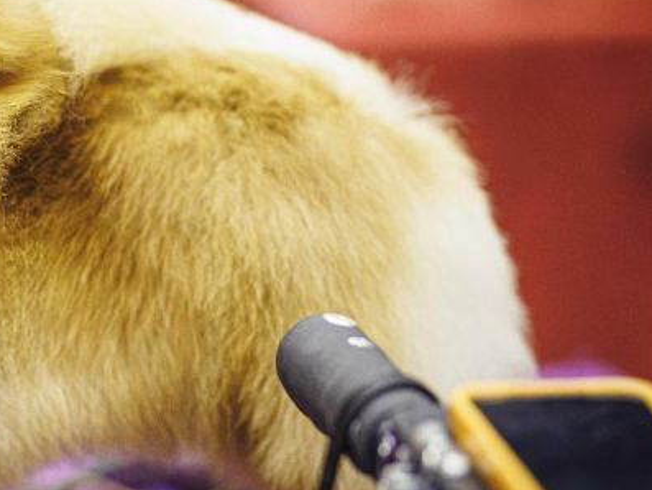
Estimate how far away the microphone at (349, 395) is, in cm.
152.6
